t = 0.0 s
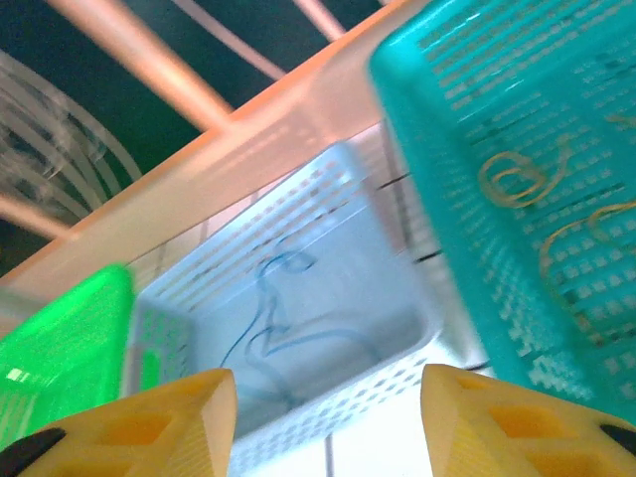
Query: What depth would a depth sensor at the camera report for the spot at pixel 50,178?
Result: Its depth is about 0.515 metres.
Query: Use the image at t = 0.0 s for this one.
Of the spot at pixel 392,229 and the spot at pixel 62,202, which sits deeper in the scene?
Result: The more distant is the spot at pixel 62,202.
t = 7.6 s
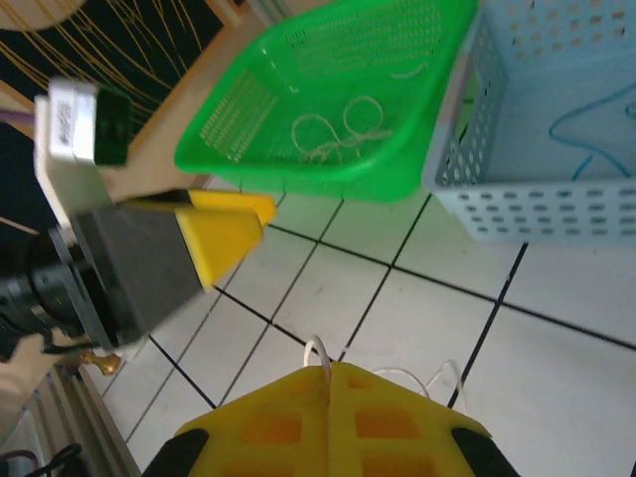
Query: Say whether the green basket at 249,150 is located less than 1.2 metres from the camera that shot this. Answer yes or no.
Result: Yes
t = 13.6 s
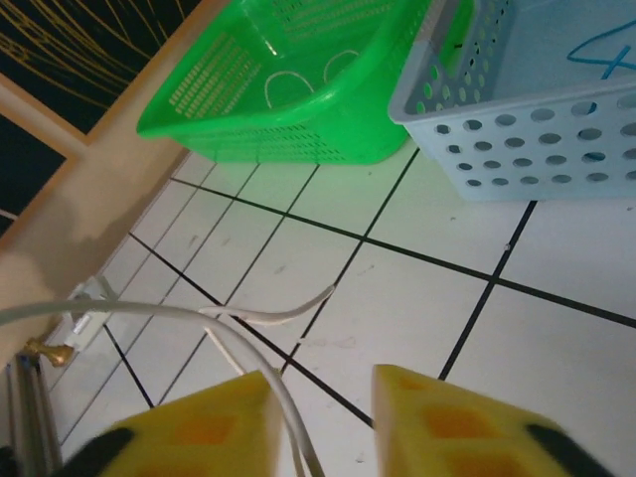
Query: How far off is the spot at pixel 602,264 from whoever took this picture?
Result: It's 0.185 metres away.
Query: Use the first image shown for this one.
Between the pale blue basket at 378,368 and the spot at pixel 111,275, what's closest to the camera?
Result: Going with the pale blue basket at 378,368.
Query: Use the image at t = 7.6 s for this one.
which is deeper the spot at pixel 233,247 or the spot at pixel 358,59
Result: Probably the spot at pixel 358,59.
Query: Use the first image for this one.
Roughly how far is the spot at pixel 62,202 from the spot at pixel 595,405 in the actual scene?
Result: It's about 0.635 metres.
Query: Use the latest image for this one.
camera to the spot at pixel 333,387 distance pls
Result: It's 0.237 metres away.
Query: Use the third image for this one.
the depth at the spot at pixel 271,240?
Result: Roughly 0.352 metres.
